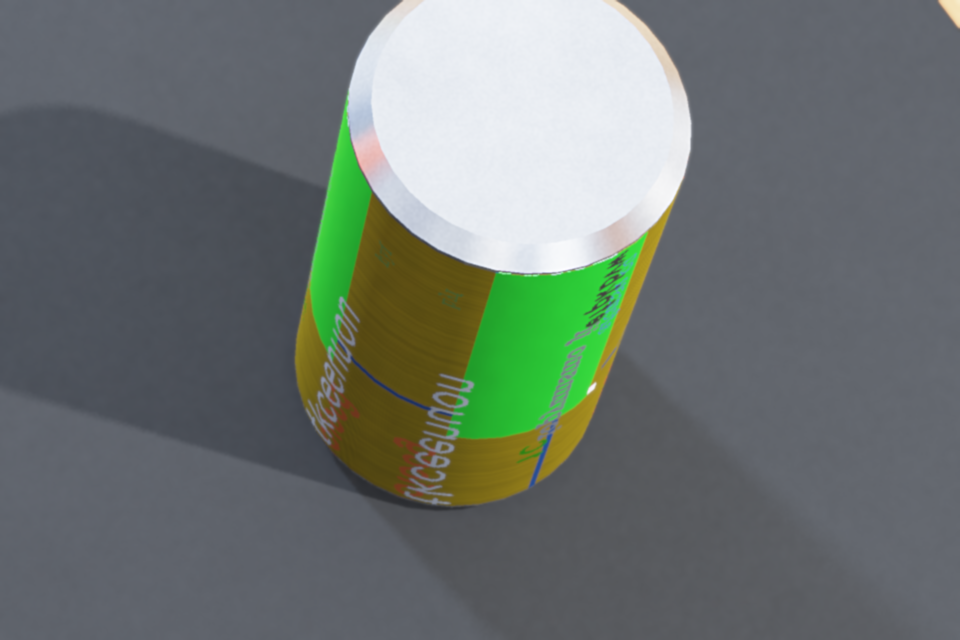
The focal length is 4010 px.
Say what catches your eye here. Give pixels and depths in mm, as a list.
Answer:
- can (485, 239): 748 mm

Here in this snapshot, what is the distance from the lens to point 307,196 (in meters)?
0.88

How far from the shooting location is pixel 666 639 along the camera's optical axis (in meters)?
0.85

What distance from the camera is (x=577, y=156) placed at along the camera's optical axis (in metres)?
0.76

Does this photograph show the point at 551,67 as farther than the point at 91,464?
No

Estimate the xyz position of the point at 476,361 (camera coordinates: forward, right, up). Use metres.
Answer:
(0.786, -0.001, -0.008)

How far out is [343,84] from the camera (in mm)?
897

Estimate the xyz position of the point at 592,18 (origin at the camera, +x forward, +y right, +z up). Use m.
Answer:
(0.771, 0.022, 0.058)

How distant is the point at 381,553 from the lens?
2.788ft

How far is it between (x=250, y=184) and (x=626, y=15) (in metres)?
0.14

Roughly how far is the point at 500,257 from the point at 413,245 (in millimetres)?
17

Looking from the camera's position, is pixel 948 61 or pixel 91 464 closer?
pixel 91 464

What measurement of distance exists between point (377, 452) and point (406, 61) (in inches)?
4.25

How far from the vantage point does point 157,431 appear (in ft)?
2.81

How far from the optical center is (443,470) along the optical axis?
83.5cm

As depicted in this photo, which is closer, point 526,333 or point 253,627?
point 526,333

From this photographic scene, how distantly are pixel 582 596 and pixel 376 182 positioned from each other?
0.14 meters

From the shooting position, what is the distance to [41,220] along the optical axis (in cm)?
87.3
